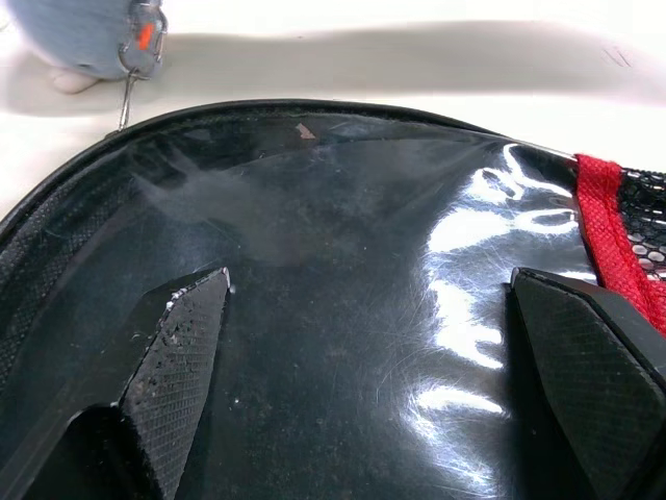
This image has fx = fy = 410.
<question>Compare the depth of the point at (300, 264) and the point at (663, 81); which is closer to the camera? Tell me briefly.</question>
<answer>The point at (300, 264), I think.</answer>
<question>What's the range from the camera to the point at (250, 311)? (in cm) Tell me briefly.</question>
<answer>Close to 10.2 cm.</answer>
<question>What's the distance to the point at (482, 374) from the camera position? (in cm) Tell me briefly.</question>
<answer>9.2 cm.</answer>
